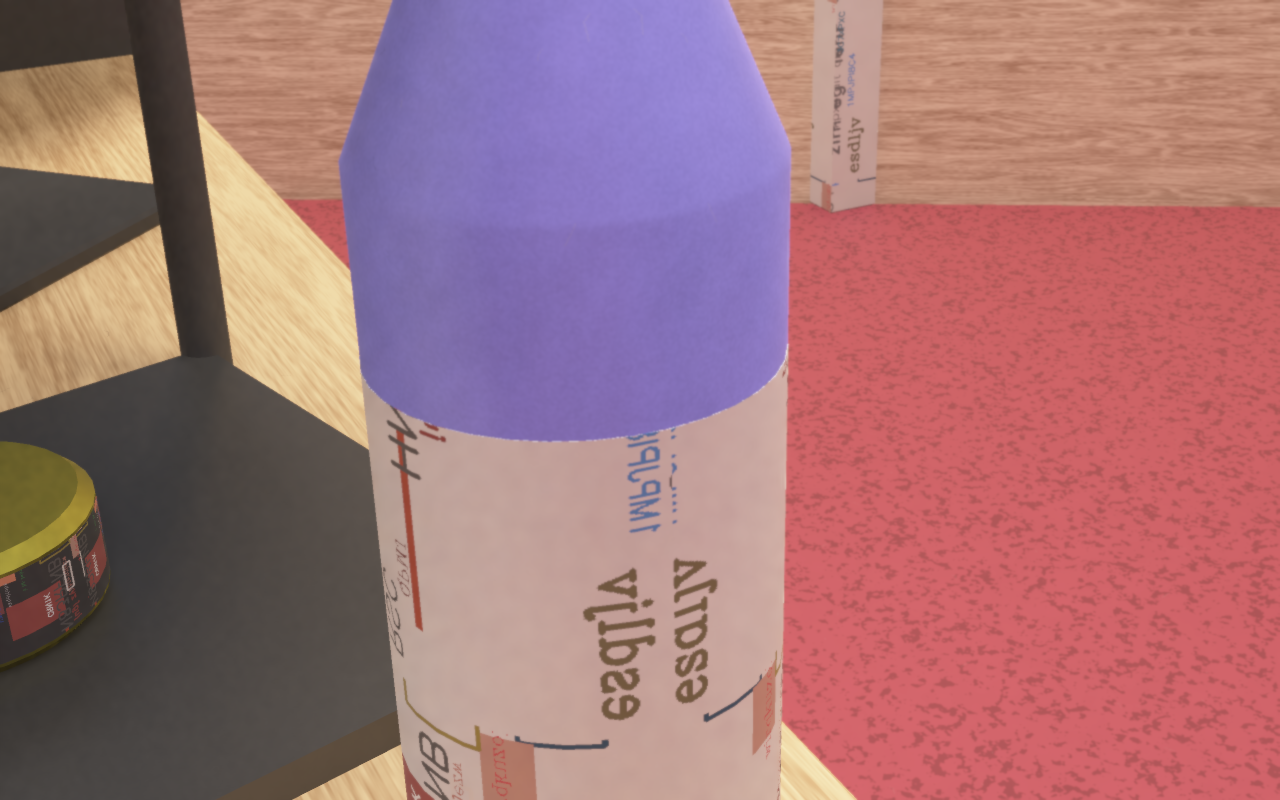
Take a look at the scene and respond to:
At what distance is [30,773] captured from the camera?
408 mm

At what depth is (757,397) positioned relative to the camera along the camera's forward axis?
275 millimetres

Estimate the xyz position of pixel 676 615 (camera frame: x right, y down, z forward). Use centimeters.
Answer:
(0.6, 3.7, 27.9)

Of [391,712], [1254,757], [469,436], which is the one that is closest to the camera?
[469,436]

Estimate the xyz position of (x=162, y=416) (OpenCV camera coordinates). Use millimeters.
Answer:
(-170, 6, 585)

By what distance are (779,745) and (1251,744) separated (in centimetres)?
128.5

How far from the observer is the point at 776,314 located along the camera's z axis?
27.5 centimetres

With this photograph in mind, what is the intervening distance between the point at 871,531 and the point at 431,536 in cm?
157.6

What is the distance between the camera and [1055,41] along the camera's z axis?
8.656 ft

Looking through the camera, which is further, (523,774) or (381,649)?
(381,649)

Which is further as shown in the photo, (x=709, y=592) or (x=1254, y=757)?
(x=1254, y=757)

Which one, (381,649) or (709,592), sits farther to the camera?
(381,649)

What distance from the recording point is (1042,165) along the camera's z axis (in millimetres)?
2730

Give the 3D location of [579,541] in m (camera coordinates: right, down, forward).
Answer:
(-0.010, 0.023, 0.268)

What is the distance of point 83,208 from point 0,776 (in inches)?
17.38

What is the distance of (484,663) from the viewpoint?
0.283 metres

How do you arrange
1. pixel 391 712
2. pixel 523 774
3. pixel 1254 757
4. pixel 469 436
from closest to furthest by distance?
pixel 469 436 < pixel 523 774 < pixel 391 712 < pixel 1254 757

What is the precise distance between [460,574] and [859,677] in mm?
1345

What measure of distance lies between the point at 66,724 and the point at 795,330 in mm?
1937

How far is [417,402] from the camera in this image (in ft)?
0.876

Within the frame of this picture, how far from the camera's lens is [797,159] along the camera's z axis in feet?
9.066

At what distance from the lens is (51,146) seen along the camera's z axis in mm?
919

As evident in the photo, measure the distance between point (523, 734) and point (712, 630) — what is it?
0.038m
